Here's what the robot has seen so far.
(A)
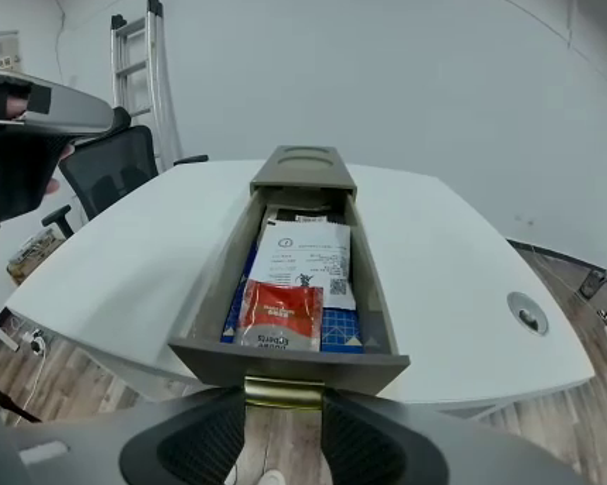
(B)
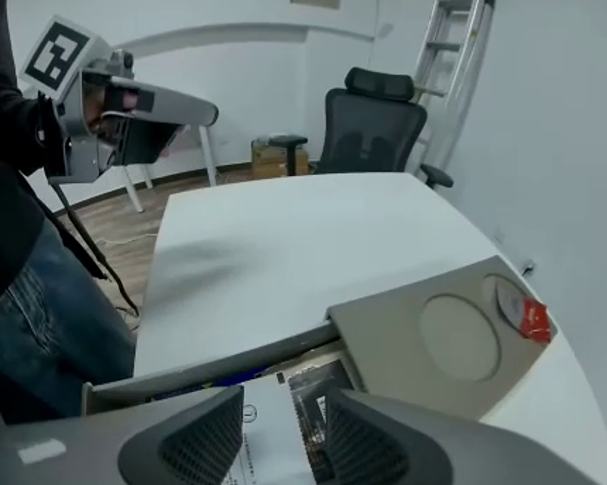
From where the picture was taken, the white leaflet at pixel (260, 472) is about 8 cm away.
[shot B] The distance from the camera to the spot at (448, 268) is 30 cm.
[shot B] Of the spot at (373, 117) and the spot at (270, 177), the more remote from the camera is the spot at (270, 177).
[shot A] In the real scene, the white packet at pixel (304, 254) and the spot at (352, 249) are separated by 4 cm, point to point.
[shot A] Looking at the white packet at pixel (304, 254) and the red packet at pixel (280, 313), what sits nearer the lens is the red packet.
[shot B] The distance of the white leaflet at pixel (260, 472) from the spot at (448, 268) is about 34 cm.
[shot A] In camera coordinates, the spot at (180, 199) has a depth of 38 cm.
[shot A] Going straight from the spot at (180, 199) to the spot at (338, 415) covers 43 cm.
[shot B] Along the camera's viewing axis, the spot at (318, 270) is 27 cm out.
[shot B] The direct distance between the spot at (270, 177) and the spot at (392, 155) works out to 143 cm.
